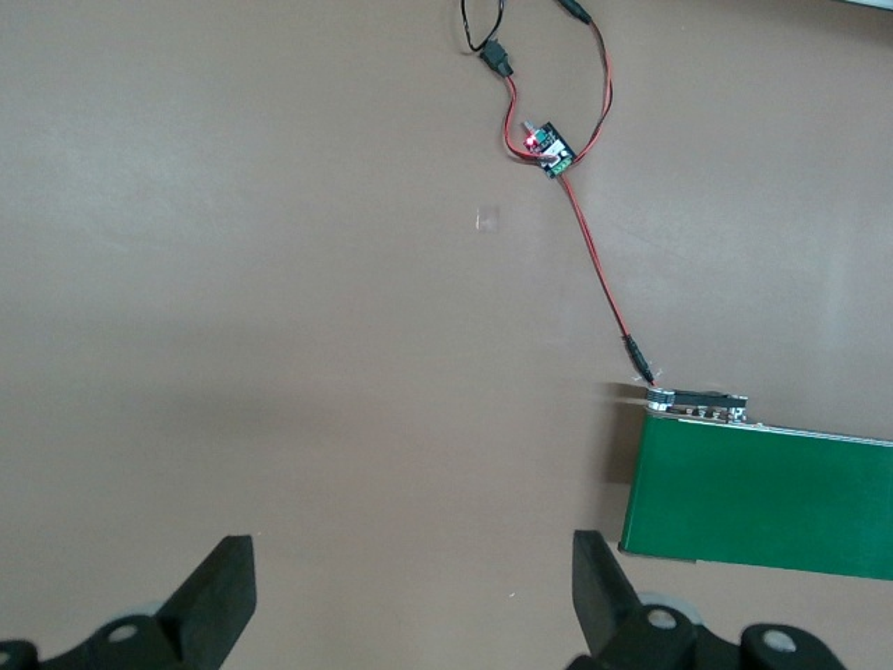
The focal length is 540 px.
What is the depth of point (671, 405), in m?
0.554
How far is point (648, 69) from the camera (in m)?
0.569
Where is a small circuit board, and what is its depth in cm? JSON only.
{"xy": [544, 140], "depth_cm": 56.7}
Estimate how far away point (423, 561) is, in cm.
63.1
